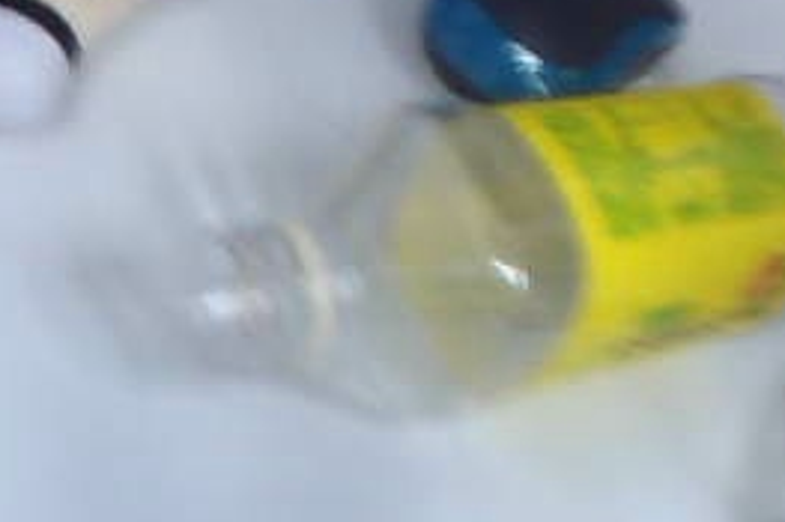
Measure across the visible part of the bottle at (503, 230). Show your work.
Actual size ≈ 5.8 cm
Edge pixels: (468, 109), (545, 376)
Apparent size = √((545 - 468)² + (376 - 109)²) = 278 px
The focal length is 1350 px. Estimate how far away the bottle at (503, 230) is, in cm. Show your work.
Distance = focal length · actual size / apparent size = 1350 · 5.8 / 278 = 28.2 cm
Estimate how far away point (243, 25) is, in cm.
35.1
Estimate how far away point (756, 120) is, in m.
0.319
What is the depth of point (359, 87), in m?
0.359
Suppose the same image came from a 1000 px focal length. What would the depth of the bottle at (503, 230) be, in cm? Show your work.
Distance = focal length · actual size / apparent size = 1000 · 5.8 / 278 = 20.9 cm
